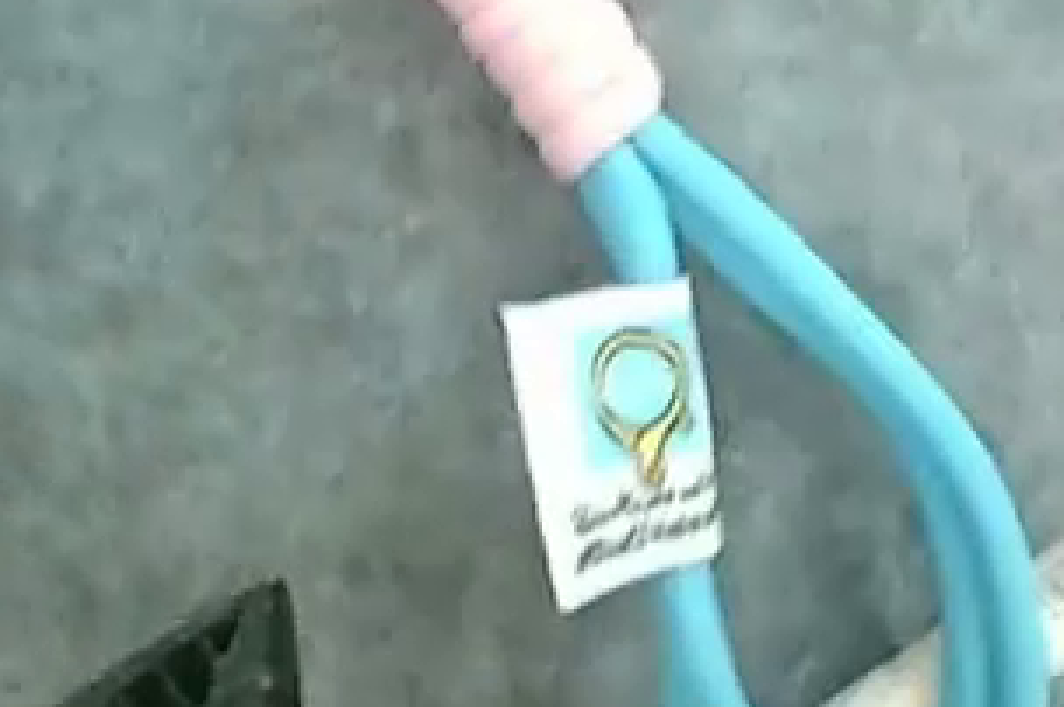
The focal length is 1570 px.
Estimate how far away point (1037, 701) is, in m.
0.172
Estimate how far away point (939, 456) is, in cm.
16.9
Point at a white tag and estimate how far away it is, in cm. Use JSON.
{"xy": [614, 393], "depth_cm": 15.5}
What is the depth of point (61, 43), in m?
0.163
